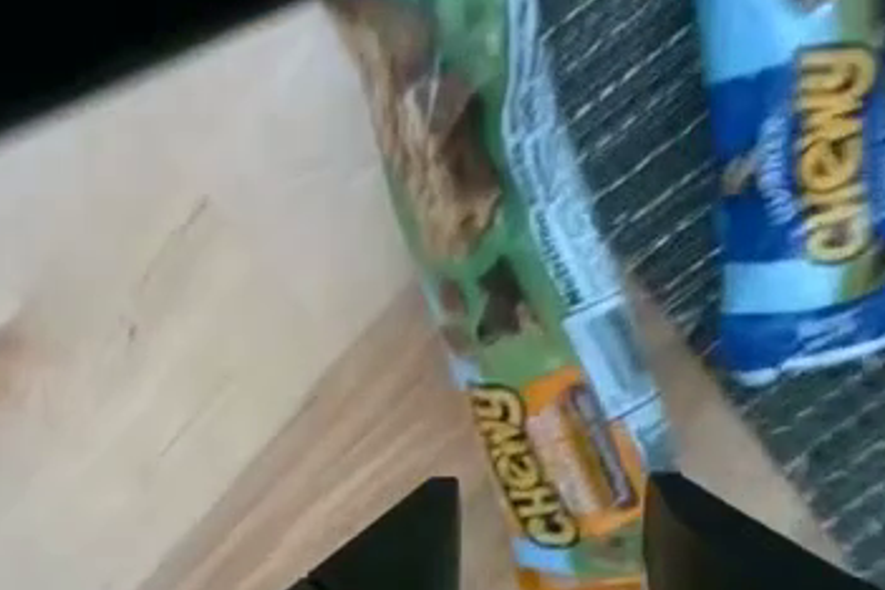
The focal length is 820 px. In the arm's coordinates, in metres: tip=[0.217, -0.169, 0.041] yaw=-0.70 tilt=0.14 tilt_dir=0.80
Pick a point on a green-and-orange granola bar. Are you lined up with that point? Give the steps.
Green-and-orange granola bar: pixel (540, 379)
Where the gripper would land: (541, 437)
Gap right in the picture ≈ 0.000 m
Gap up in the picture ≈ 0.011 m
Picture right, in the arm's axes = (cos(yaw), sin(yaw)) = (cos(-0.70), sin(-0.70)) = (0.765, -0.644)
Picture up, in the arm's axes = (-sin(yaw), cos(yaw)) = (0.644, 0.765)
Move = gap right * picture right + gap up * picture up = 0.000 * (0.765, -0.644) + 0.011 * (0.644, 0.765) = (0.007, 0.008) m
Target = tip + move = (0.217, -0.169) + (0.007, 0.008) = (0.224, -0.161) m
Length of the move = sqrt(0.007^2 + 0.008^2) = 0.011 m
Lined up (within 0.02 m)? 0.011 < 0.02, so yes
